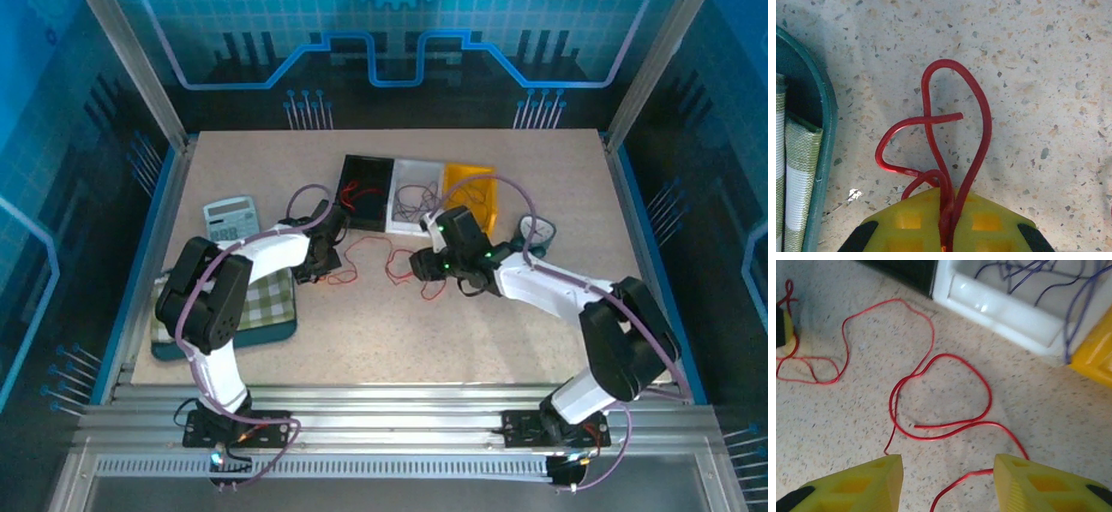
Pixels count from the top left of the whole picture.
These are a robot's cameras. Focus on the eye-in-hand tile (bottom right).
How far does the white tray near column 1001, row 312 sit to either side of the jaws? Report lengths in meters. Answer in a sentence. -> Compared with the fingertips, the white tray near column 1001, row 312 sits off to the side by 0.041 meters right.
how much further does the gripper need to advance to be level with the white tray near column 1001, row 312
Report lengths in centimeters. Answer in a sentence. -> Ignoring sideways offset, the white tray near column 1001, row 312 is ahead of the fingertips along the gripper's axis by 9.6 centimeters.
